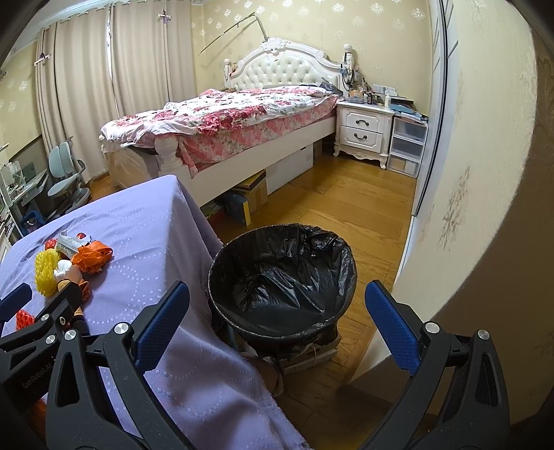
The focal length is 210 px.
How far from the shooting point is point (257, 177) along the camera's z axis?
3.934 ft

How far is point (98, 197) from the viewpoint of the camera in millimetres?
1730

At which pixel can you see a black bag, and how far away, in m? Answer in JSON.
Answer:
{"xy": [282, 273], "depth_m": 0.457}

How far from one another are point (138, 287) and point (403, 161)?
201.6 centimetres

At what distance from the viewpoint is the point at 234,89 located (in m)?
2.52

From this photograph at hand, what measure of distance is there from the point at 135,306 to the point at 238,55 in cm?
329.7

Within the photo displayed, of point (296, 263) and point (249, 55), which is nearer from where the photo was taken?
point (296, 263)

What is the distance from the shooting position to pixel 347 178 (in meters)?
1.62

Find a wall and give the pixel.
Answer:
(484, 173)

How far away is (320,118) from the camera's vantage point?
1.56 meters

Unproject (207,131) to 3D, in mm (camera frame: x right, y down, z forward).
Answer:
(-283, -371, 773)

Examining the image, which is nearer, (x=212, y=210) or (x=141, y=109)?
(x=212, y=210)

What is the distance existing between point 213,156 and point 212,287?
69.5cm

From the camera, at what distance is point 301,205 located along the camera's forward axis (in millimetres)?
1346

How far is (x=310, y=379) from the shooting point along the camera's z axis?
0.56 metres

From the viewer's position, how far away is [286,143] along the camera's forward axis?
4.344 ft

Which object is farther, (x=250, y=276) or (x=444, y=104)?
(x=444, y=104)

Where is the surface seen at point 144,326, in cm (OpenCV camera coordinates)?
(-5.3, 4.1, 6.5)

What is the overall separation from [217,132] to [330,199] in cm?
85.7
